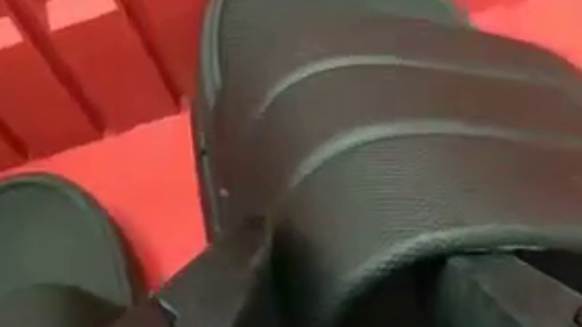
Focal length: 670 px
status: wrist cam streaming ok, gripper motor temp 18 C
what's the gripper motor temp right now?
The gripper motor temp is 18 C.
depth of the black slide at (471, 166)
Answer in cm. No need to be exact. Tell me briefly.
I'd estimate 10 centimetres.
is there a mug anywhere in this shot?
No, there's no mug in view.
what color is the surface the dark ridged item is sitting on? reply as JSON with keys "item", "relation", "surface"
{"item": "dark ridged item", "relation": "on", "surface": "red"}
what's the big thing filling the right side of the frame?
a dark slide sandal
